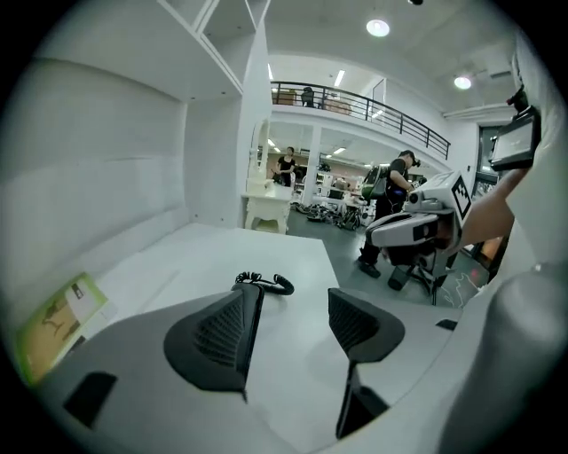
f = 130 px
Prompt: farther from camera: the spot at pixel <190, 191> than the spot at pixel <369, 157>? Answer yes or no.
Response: no

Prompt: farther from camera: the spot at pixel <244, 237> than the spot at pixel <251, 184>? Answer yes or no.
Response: no

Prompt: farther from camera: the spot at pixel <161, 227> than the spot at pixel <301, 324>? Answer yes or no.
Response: yes

